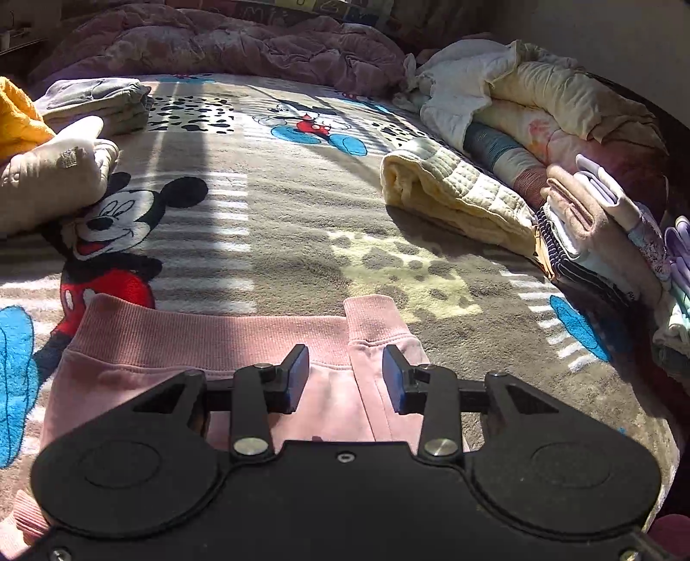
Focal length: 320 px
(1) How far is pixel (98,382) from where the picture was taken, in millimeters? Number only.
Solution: 142
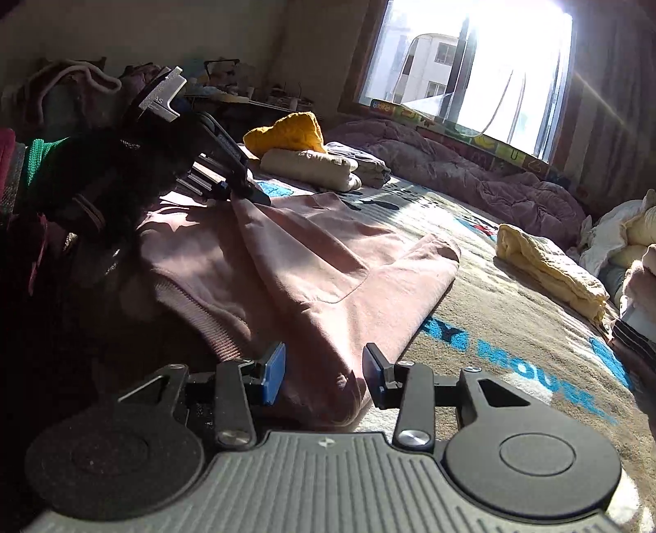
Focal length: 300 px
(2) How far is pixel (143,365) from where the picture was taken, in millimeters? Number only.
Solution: 151
